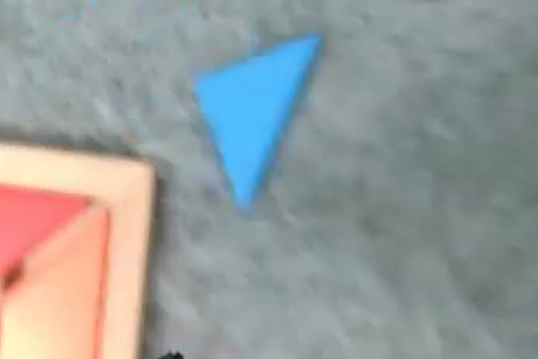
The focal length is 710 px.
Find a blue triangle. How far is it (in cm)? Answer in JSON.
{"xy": [256, 105], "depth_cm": 19.0}
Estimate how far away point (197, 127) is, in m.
0.19
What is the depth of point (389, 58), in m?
0.19
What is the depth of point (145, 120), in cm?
19.4
